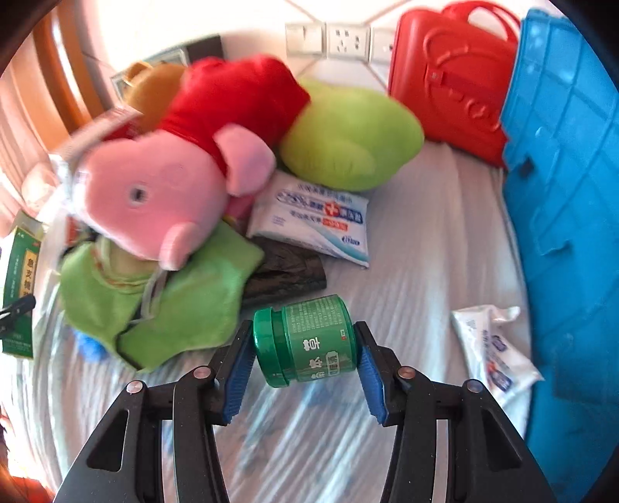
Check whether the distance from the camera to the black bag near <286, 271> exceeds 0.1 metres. yes
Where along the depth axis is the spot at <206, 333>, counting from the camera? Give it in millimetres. ~161 millimetres
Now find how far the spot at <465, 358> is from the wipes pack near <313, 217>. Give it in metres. ~0.180 metres
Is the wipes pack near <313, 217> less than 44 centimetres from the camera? yes
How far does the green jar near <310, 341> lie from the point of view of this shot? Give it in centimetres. ~10.0 centimetres
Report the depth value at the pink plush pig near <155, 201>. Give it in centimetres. ~12.6 centimetres
